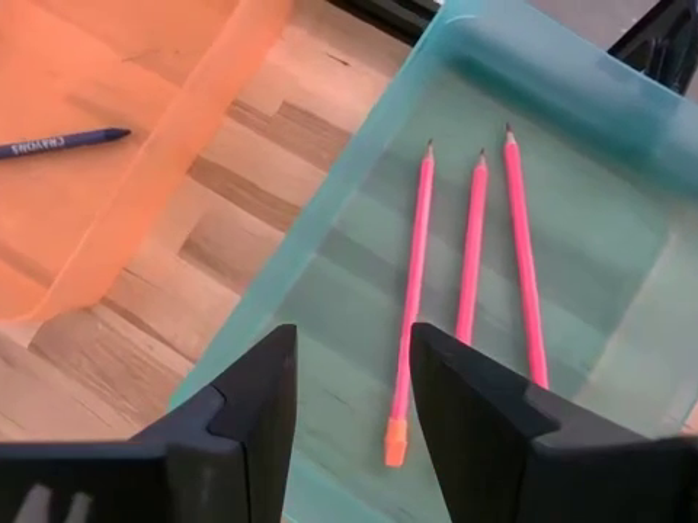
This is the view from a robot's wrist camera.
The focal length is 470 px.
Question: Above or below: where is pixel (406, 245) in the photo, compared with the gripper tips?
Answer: Above

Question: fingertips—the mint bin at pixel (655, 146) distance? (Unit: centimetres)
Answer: Roughly 23.9 cm

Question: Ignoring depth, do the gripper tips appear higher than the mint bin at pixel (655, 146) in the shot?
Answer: No

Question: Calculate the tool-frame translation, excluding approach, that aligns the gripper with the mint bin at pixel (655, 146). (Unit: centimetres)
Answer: 17.3 cm to the right, then 2.6 cm up

